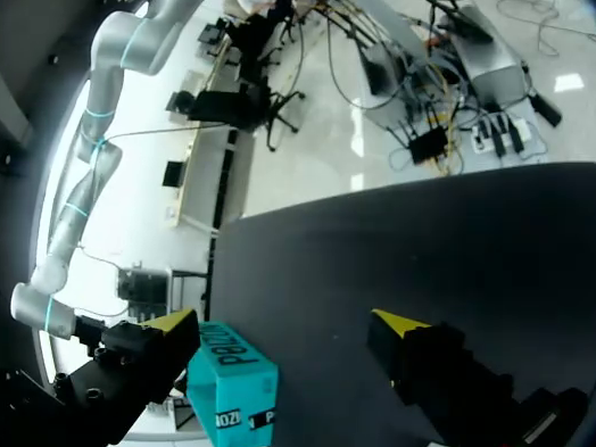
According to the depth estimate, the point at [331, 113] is 172 centimetres from the camera.
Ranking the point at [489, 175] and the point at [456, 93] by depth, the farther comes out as the point at [456, 93].
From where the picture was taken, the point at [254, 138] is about 288 centimetres away.
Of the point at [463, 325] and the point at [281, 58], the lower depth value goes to the point at [463, 325].
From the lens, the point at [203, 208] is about 315 centimetres away.
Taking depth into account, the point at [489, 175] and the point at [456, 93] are 85 centimetres apart.
